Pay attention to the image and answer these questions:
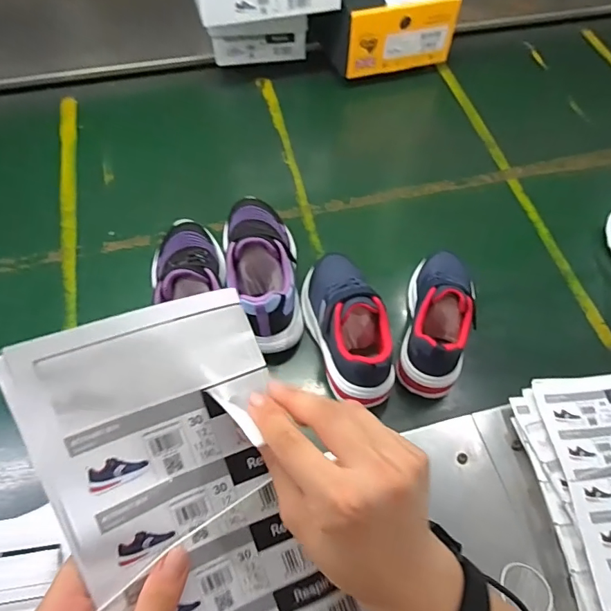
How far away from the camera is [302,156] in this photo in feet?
3.407

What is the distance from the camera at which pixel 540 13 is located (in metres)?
1.052

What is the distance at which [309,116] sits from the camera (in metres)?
0.988

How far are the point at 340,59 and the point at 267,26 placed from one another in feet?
0.437

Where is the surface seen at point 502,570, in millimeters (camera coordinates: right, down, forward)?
(196, 264, 430)

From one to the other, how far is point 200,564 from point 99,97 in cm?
83.2

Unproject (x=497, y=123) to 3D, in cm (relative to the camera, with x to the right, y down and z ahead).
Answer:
(36.0, -33.3, 89.5)

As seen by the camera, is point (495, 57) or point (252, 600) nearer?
point (252, 600)

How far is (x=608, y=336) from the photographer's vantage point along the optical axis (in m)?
0.605

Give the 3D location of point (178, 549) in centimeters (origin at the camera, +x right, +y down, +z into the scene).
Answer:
(-7.1, 13.8, 25.2)

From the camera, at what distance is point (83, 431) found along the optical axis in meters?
0.248

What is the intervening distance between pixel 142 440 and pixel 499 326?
550 millimetres

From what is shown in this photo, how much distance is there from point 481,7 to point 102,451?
117.6 centimetres

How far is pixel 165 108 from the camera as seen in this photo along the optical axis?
2.856 feet

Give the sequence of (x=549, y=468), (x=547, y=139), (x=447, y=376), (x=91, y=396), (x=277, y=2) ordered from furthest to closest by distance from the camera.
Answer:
(x=547, y=139)
(x=277, y=2)
(x=447, y=376)
(x=549, y=468)
(x=91, y=396)

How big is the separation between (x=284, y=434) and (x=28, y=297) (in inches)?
22.03

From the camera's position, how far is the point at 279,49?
89.2 cm

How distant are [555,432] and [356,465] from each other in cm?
36.8

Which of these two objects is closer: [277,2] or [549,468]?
[549,468]

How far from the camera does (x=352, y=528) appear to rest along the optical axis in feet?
0.666

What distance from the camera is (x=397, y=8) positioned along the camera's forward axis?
81.5 cm

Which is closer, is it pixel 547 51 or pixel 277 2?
pixel 277 2

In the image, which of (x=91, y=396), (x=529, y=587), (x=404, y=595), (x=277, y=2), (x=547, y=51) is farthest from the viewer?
(x=547, y=51)
